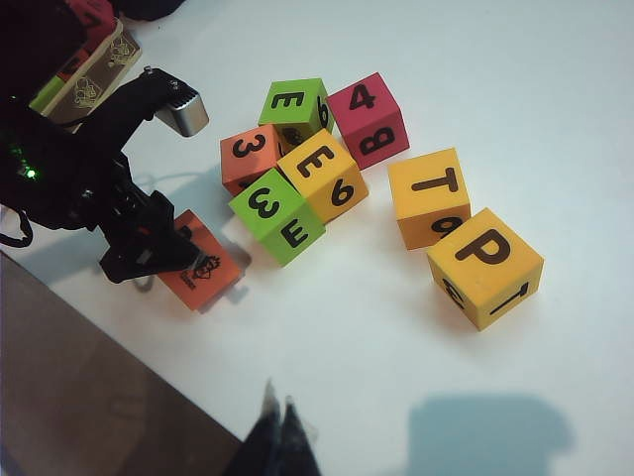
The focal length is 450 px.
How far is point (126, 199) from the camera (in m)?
0.28
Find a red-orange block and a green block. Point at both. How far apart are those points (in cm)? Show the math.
Red-orange block: pixel (252, 153), depth ≈ 39.2 cm
Green block: pixel (275, 213), depth ≈ 35.3 cm
Gap across the image ≈ 6.0 cm
Depth gap = 39.2 - 35.3 = 3.9 cm
Straight-line distance = sqrt(gap across the image^2 + depth gap^2) = sqrt(6.0^2 + 3.9^2) = 7.2 cm
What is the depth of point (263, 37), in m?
0.55
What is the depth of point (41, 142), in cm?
26.1
